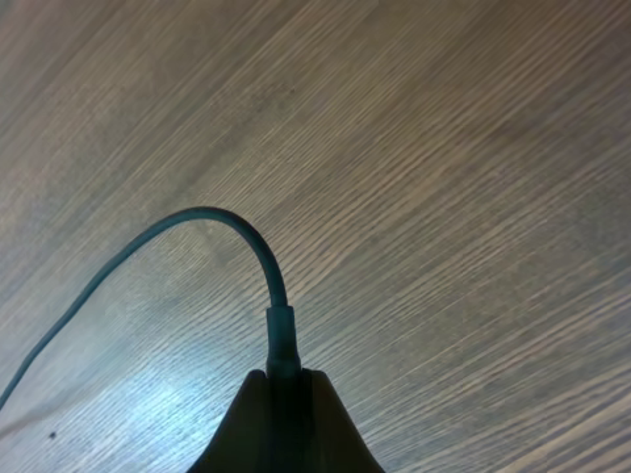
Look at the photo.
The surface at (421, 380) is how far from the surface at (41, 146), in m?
0.335 m.

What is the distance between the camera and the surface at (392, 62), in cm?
23.6 cm.

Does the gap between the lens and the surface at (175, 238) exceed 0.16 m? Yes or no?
Yes.

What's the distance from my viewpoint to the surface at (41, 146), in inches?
13.2 in.

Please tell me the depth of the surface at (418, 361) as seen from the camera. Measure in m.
0.214 m.

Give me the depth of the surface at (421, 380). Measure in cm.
21.2 cm.

